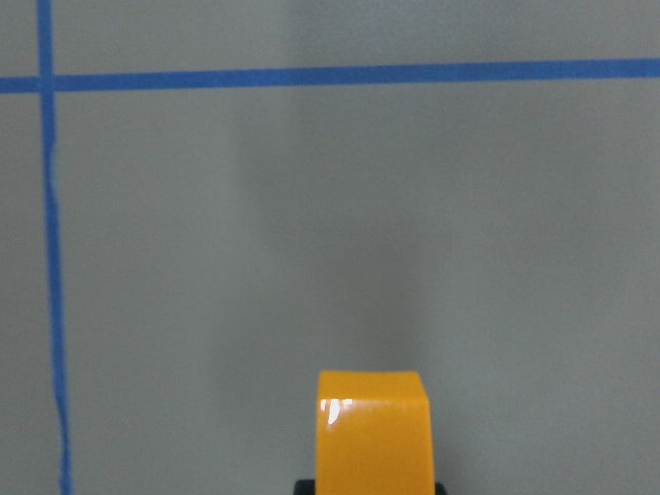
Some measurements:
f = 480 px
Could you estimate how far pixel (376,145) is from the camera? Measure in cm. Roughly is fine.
27
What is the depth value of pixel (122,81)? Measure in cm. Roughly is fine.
29
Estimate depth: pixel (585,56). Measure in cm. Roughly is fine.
26
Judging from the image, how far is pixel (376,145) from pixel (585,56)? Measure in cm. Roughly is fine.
12
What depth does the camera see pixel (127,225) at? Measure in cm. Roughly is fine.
30
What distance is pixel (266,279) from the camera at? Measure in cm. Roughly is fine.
29
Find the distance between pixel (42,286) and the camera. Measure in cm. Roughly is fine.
31
